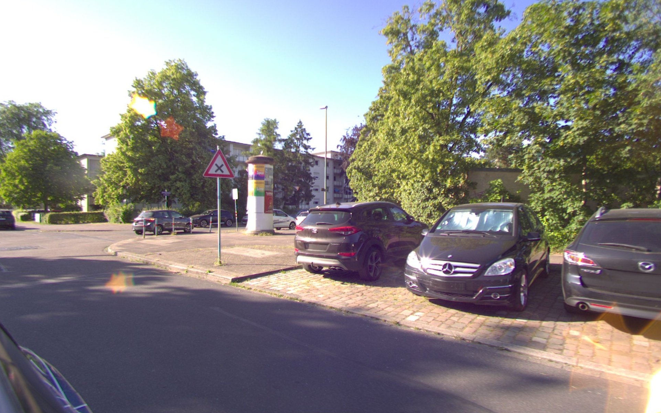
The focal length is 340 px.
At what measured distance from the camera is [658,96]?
722cm

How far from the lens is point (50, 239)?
58.0ft

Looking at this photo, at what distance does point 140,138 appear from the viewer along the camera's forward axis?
35.0 metres

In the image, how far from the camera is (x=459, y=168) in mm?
11915

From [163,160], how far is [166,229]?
633 inches

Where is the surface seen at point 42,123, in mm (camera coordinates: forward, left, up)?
(67446, 57177, 16057)

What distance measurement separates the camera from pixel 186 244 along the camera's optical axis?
46.1 ft

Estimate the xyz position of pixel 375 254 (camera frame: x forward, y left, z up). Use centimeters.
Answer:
(731, -94, -99)

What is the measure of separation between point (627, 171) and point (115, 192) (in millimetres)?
38109

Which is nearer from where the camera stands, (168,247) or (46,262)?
(46,262)

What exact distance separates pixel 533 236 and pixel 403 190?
840cm

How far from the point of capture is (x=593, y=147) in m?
8.93

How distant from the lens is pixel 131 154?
33231mm

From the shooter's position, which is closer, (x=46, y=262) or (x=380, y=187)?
(x=46, y=262)

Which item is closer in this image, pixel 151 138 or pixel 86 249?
pixel 86 249

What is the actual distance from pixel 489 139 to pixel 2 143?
280ft

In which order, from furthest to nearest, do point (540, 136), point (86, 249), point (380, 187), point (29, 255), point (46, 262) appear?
point (380, 187) → point (86, 249) → point (29, 255) → point (46, 262) → point (540, 136)

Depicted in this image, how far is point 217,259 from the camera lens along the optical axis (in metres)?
9.78

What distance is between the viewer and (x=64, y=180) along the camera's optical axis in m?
41.3

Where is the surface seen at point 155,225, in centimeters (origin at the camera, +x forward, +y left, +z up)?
(2066, 1055, -110)

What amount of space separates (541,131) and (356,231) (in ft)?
19.6

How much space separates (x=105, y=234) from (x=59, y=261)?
12.5 metres

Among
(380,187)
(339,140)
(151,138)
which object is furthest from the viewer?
(339,140)
